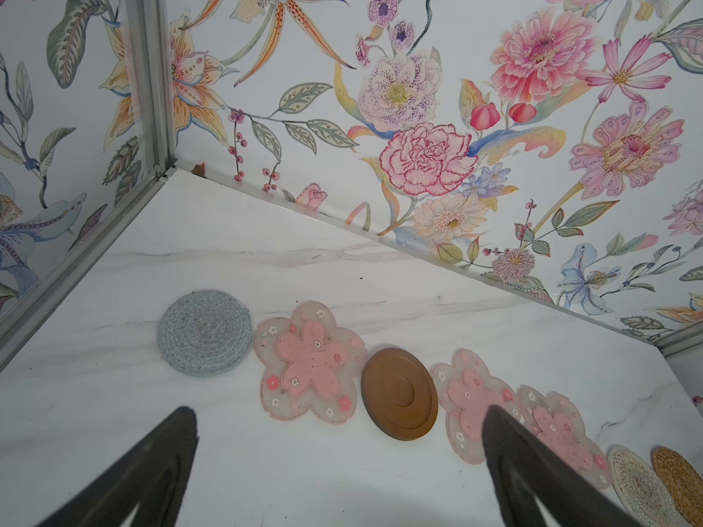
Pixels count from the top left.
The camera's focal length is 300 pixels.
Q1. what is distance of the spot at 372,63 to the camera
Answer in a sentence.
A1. In this image, the depth of the spot at 372,63 is roughly 0.420 meters.

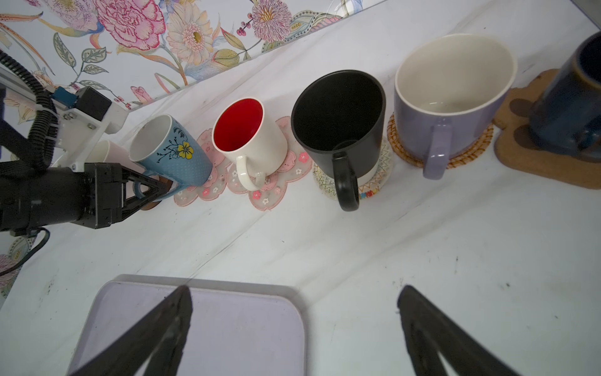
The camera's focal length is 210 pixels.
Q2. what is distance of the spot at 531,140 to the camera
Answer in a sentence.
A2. In this image, the depth of the spot at 531,140 is roughly 0.212 meters.

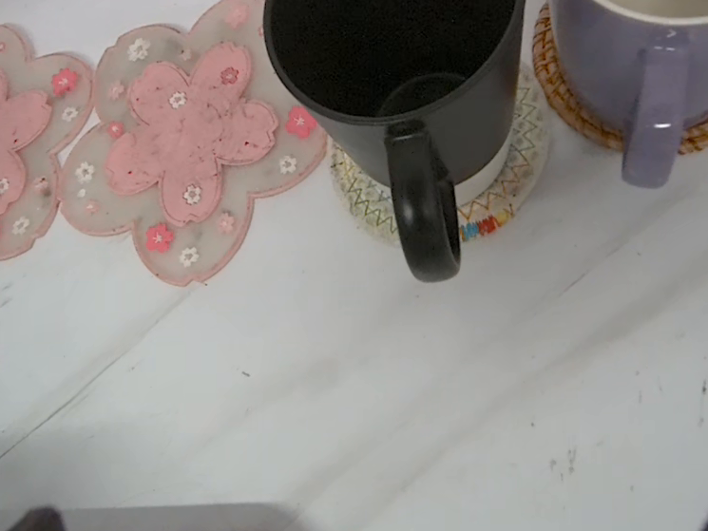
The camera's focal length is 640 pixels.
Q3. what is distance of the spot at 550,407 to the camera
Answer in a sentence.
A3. In this image, the depth of the spot at 550,407 is roughly 0.258 meters.

